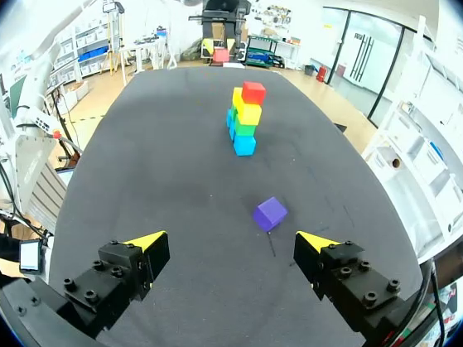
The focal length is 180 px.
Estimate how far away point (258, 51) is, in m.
3.317
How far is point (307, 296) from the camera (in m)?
0.165
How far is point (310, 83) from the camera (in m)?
3.300
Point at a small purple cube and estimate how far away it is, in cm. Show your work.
Pixel: (270, 212)
Edges: (259, 204), (278, 223)
Size in pixels = √((278 − 259)² + (223 − 204)²) = 27 px
True size ≈ 3.3 cm
Depth = focal length × true size ÷ size in pixels = 180 × 3.3 ÷ 27 = 22.0 cm
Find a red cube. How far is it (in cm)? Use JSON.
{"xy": [253, 91], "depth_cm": 25.4}
